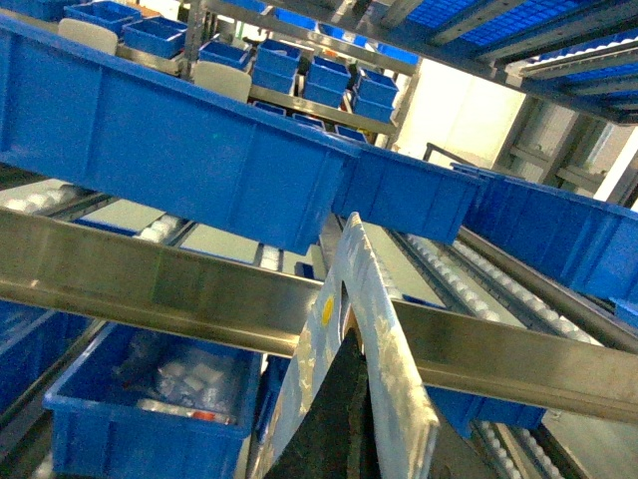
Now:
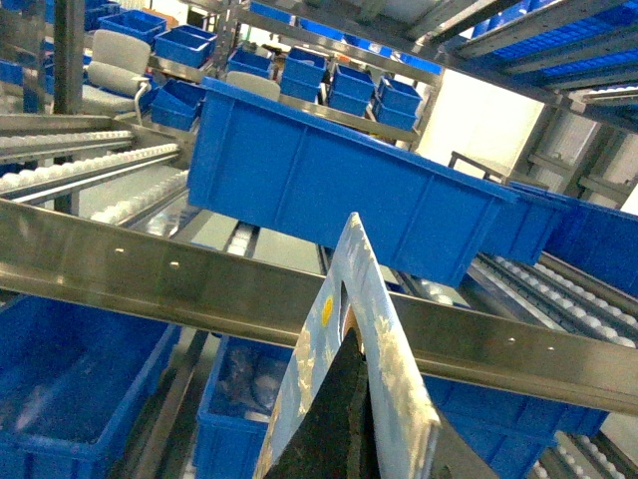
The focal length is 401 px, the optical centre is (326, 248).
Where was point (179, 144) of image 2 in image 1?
hidden
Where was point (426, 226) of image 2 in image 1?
[251, 180]
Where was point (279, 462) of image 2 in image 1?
on the gripper
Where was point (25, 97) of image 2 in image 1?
out of view
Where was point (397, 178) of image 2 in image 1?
[208, 123]
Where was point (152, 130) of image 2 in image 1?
hidden
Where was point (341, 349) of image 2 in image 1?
on the gripper
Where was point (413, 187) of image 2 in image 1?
[228, 134]
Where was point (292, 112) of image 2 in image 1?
[72, 44]
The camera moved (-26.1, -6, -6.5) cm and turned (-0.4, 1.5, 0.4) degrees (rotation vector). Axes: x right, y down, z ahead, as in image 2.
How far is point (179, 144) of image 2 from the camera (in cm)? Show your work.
Match in image 1: hidden, so can't triangulate
Depth ~ 124.5 cm
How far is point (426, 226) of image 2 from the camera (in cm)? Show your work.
Match in image 1: (251, 180)
Lens distortion: small
Corrected for the turn = (251, 180) rotated by (0.4, -1.5, -0.4) degrees = (239, 177)
Disparity in x = 239 - 426 = -187 px
Pixels from centre = 239 - 326 = -87 px
Depth = (focal length * move right - pixels from centre * move ahead) / disparity = (401 * (-26.1) - (-87) * (-6.5)) / (-187) = (-10466.1 - 565.5) / (-187) = -11031.6 / (-187) = 59.0 cm
